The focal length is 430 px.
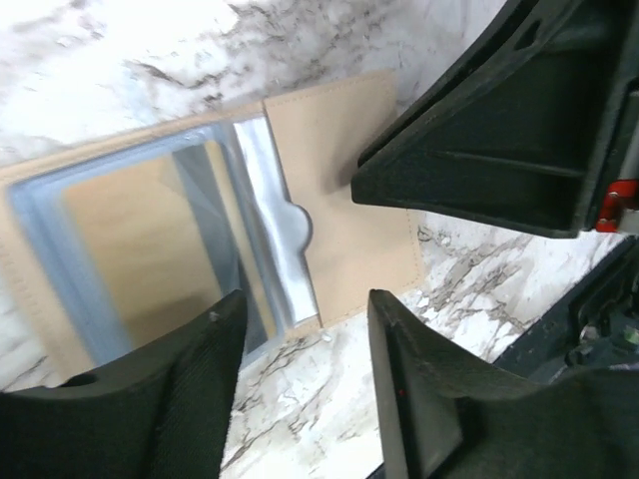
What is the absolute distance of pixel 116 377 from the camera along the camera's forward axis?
7.5 centimetres

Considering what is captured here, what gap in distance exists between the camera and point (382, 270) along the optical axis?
0.684 feet

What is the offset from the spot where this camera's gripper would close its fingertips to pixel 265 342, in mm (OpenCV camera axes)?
(-19, 23, 34)

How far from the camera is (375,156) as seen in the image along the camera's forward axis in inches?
6.24

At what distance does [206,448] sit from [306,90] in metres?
0.134

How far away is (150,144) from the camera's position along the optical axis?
0.493 ft

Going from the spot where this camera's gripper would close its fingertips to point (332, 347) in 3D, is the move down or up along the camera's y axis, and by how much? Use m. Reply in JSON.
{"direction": "down", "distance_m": 0.035}

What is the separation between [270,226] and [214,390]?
82 millimetres

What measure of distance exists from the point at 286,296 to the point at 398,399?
9.6 centimetres

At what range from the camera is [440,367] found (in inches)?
3.13

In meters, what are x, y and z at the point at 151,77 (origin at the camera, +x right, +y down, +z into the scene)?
(-0.058, -0.056, 0.151)

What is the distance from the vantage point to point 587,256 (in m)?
0.343

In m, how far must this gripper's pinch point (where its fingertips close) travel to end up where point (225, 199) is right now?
0.049

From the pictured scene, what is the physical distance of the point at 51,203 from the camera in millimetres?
138

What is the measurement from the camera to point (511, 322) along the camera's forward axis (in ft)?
1.001

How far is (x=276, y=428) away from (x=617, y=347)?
1.124ft

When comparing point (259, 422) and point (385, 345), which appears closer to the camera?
point (385, 345)

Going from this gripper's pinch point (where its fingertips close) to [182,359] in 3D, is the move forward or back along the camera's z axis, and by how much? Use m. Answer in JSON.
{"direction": "back", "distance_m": 0.064}

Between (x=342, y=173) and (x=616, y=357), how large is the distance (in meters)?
0.364

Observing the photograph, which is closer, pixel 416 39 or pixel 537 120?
pixel 537 120

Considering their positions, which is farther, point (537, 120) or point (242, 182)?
point (242, 182)

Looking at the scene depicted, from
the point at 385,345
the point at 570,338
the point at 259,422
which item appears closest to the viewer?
the point at 385,345

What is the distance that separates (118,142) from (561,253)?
307 millimetres

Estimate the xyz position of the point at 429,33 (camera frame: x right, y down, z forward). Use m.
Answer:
(0.054, -0.101, 0.211)

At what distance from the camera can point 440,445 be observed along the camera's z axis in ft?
0.210

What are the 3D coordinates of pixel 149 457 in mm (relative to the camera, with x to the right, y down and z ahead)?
(-27, 34, 68)

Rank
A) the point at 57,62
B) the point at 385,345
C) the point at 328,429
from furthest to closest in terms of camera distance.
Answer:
the point at 328,429, the point at 57,62, the point at 385,345
